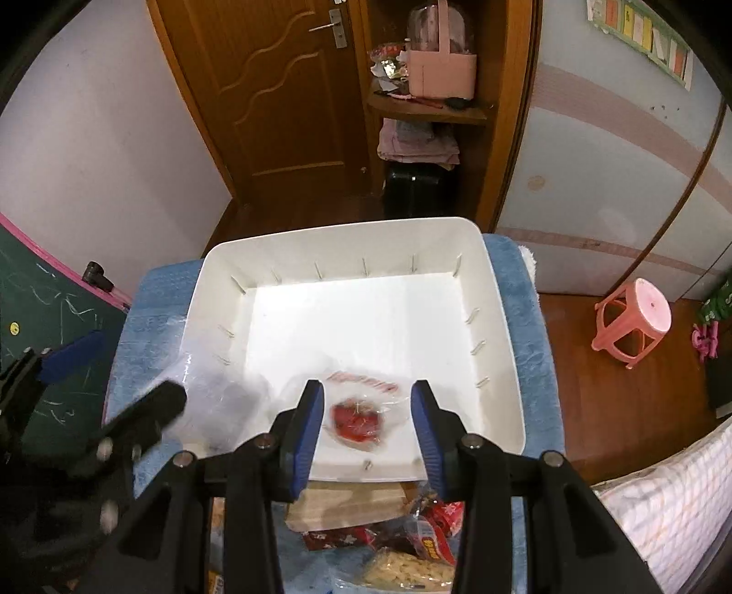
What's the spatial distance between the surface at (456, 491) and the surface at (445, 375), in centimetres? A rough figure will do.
A string stretched from the surface at (456, 491) to the surface at (445, 375) would measure 23 cm.
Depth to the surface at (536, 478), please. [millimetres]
The distance between the lens and the surface at (536, 478) is 61 mm.
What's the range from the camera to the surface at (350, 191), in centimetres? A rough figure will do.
The distance between the lens and the surface at (350, 191) is 141 cm.
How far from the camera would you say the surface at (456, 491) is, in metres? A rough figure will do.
The distance from the camera to the surface at (456, 491) is 0.06 m.
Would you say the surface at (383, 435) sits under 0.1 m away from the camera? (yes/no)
No
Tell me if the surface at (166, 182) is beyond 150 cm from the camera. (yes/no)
No
